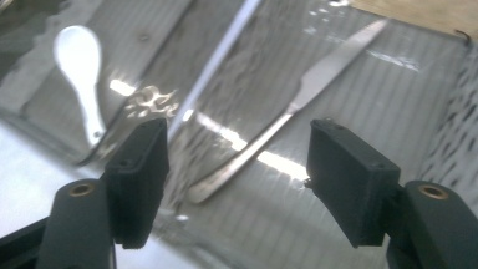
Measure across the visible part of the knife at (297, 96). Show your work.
Real span ≈ 22.5 cm
Opposite edges: (193, 202), (371, 23)
Span in the image = √((371 − 193)² + (202 − 23)²) = 252 px
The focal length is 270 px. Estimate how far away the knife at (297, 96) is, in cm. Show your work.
Depth = focal length × real span ÷ span in the image = 270 × 22.5 ÷ 252 = 24.1 cm
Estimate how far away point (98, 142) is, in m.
0.17
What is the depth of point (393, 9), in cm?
24.3
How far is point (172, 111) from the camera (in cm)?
23.2
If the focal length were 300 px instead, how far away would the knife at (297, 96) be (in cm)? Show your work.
Depth = focal length × real span ÷ span in the image = 300 × 22.5 ÷ 252 = 26.8 cm
